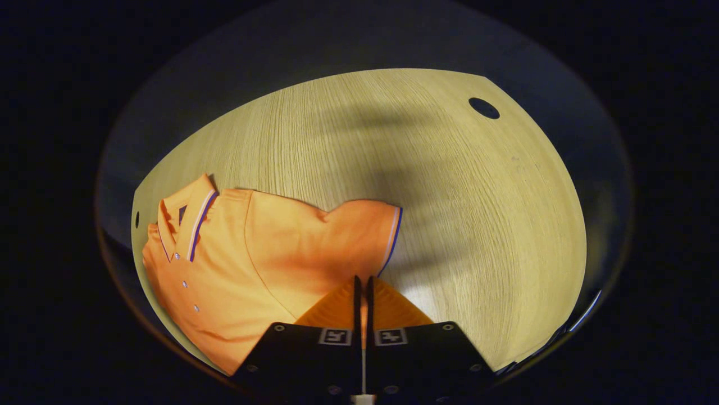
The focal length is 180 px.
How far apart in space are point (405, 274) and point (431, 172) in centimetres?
10.2

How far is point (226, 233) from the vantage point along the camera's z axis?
0.15 m

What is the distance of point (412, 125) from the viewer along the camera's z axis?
16.9 cm

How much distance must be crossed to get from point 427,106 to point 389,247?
0.19m

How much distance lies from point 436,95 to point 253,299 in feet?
1.13

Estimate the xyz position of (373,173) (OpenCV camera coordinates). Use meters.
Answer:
(0.011, -0.034, 0.157)

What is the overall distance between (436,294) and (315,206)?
0.442 ft

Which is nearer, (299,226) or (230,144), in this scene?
(299,226)

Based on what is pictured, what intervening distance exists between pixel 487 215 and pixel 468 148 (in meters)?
0.08

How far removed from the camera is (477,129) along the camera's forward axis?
0.533ft

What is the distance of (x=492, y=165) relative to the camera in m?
0.15

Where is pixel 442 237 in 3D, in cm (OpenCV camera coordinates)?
(6.8, 2.8, 13.7)

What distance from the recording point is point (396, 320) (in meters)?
0.08

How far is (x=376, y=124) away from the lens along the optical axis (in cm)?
17.2

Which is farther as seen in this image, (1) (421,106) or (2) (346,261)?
(1) (421,106)

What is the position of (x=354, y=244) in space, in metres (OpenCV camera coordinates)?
(-0.005, 0.034, 0.142)

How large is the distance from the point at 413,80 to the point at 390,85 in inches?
1.62

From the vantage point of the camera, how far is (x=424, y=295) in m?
0.12

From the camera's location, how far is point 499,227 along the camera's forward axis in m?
0.13

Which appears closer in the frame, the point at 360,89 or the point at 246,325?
the point at 246,325

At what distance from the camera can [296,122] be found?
0.18 metres
